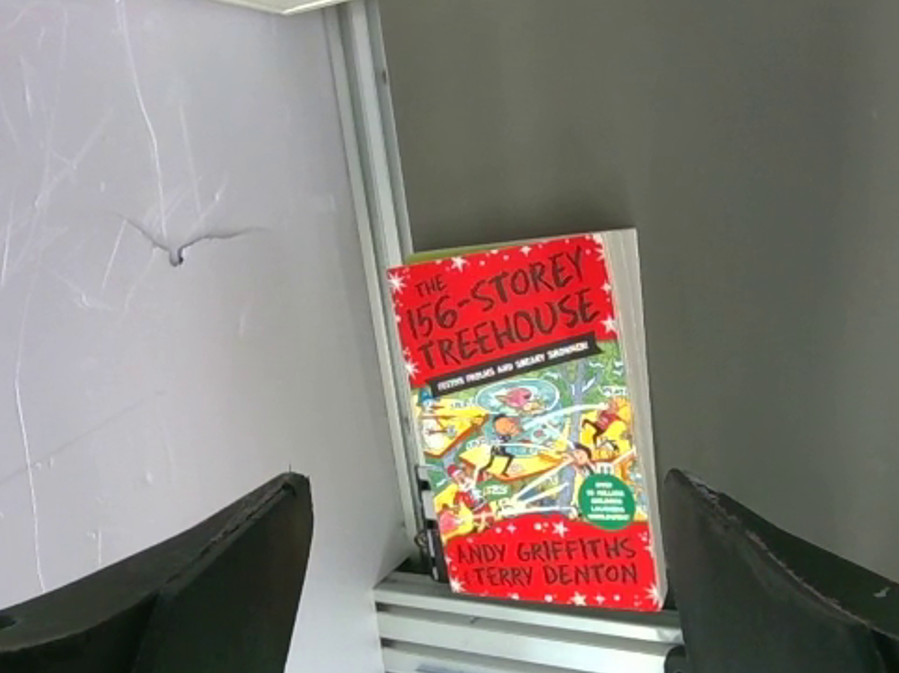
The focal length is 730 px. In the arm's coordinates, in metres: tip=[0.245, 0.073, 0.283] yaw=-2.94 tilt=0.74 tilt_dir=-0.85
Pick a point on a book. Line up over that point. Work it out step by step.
Book: pixel (521, 334)
Where the gripper would land: (703, 319)
Offset right in the image ≈ -0.083 m
Offset up in the image ≈ -0.007 m
Image right, in the arm's axes = (cos(yaw), sin(yaw)) = (cos(-2.94), sin(-2.94)) = (-0.980, -0.200)
Image up, in the arm's axes = (-sin(yaw), cos(yaw)) = (0.200, -0.980)
Move = offset right × image right + offset up × image up = -0.083 × (-0.980, -0.200) + (-0.007) × (0.200, -0.980) = (0.080, 0.023) m
Target = tip + move = (0.245, 0.073) + (0.080, 0.023) = (0.325, 0.096) m
Length of the move = √(0.080² + 0.023²) = 0.083 m
Lined up before moving (within 0.02 m)? 0.083 ≥ 0.02, so no
